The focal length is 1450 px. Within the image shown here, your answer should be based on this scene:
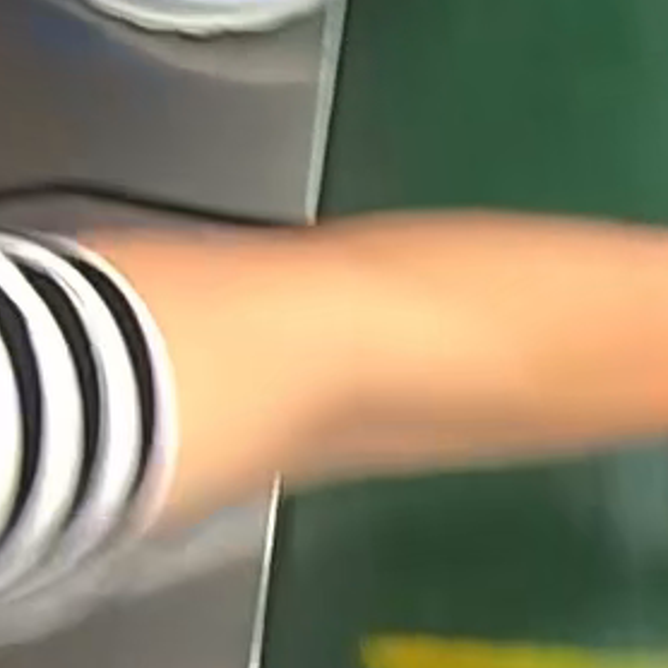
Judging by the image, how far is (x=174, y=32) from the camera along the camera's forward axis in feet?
2.13

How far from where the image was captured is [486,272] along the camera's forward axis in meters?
0.35

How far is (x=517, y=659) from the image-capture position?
1.867 feet

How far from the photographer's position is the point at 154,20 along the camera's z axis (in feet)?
2.11

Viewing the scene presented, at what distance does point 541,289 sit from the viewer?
0.35 metres

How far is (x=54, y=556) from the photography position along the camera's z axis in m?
0.29

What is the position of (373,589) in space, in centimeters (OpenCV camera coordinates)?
(1.6, 10.3, 59.0)

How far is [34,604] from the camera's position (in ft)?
1.80

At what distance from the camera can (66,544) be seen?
0.957 ft

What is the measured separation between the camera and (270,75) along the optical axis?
67.4 cm
